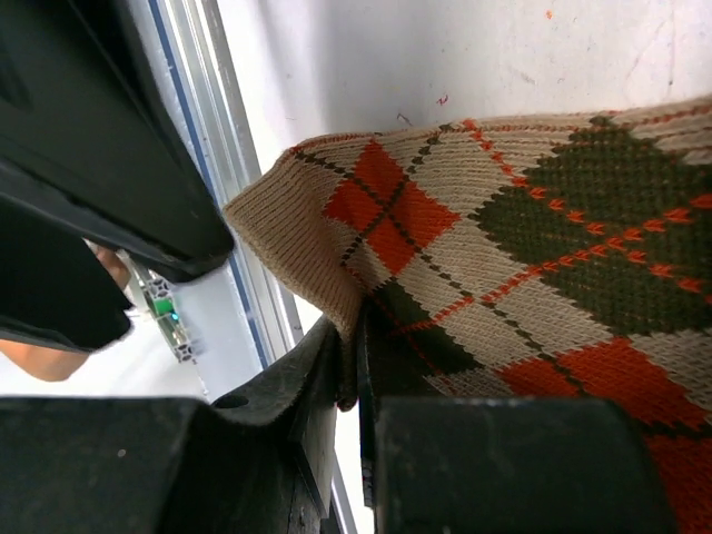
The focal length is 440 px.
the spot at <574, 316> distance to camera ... 7.9 cm
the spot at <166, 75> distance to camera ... 25.2 cm
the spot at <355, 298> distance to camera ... 13.4 cm
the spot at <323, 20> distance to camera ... 12.7 cm
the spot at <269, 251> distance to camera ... 11.7 cm
